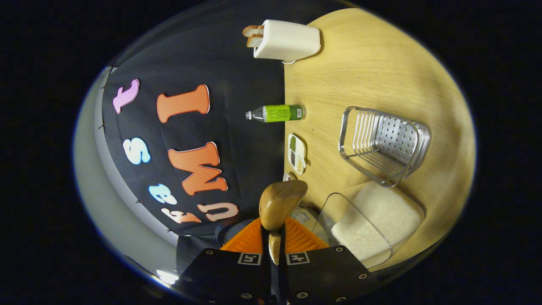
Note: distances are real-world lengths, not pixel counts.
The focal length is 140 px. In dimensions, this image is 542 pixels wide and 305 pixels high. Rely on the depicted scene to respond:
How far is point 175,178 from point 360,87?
957mm

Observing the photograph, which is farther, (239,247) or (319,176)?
(319,176)

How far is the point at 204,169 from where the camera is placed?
705 mm

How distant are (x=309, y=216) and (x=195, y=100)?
2.356ft

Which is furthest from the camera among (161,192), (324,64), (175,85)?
(161,192)

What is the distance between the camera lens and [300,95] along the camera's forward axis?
456mm

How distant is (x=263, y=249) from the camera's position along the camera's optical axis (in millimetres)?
75

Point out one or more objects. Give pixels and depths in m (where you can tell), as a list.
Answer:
- green-labelled bottle [277,113]: 0.423 m
- white toaster [288,40]
- metal chopstick holder [381,142]: 0.183 m
- small divided dish [296,153]: 0.570 m
- wooden spoon [279,201]: 0.096 m

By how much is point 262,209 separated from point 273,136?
0.646 meters

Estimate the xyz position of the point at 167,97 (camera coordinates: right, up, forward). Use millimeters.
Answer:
(-519, 322, 455)

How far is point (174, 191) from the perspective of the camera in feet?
2.295

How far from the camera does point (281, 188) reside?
0.337ft

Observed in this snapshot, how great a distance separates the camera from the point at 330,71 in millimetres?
260

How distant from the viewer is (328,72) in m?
0.267

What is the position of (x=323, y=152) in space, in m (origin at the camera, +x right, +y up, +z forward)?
(0.157, 0.011, 0.394)

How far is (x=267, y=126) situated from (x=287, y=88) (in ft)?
0.791

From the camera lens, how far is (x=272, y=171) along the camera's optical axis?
2.750 feet

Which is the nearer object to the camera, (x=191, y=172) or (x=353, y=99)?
(x=353, y=99)
